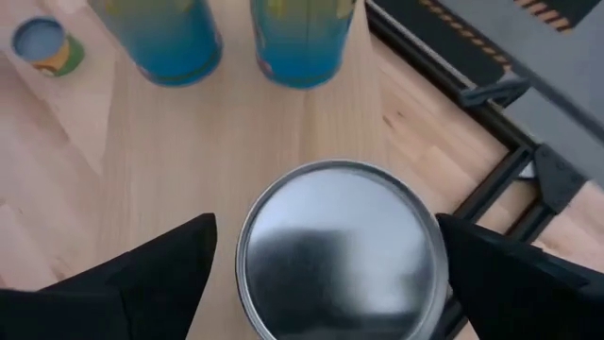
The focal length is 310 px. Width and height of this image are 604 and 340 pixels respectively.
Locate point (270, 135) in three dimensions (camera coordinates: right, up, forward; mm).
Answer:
(-21, 26, 216)

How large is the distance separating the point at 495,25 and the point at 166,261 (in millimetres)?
1806

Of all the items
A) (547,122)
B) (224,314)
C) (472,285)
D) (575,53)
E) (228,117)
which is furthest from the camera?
(575,53)

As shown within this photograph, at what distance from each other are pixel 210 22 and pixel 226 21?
4.3cm

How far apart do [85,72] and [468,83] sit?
0.492 metres

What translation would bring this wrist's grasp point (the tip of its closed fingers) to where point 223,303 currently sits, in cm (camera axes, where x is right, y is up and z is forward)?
(-5.7, -6.0, 7.6)

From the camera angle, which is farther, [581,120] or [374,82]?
[581,120]

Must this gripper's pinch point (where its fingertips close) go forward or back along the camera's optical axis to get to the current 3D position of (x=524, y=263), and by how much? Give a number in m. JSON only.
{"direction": "back", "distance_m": 0.040}

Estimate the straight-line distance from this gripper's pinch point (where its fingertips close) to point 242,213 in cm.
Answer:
10.3

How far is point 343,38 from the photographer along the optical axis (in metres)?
0.195

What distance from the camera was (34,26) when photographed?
0.384 metres

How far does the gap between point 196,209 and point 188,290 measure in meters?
0.121

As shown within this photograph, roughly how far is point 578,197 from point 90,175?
0.572 meters

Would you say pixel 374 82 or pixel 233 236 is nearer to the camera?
pixel 233 236

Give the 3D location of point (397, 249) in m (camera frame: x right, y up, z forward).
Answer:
(0.032, -0.025, 0.102)

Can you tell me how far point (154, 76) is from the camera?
0.714ft

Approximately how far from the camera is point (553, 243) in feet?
1.123

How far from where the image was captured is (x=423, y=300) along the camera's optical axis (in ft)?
0.316

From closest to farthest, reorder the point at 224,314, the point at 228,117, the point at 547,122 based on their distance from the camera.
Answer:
1. the point at 224,314
2. the point at 228,117
3. the point at 547,122

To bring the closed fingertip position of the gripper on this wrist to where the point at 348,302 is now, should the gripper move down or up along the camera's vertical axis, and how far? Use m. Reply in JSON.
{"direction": "down", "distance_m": 0.022}

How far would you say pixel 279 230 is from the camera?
10.2 centimetres

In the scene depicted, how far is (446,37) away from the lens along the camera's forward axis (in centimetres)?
139.9

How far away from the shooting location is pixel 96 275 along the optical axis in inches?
2.49

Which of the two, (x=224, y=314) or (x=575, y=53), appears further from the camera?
(x=575, y=53)

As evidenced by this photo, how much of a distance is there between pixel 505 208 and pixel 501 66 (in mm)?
1302

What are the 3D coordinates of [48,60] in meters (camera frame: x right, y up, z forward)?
(-0.309, 0.137, 0.373)

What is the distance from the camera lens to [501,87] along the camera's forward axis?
367mm
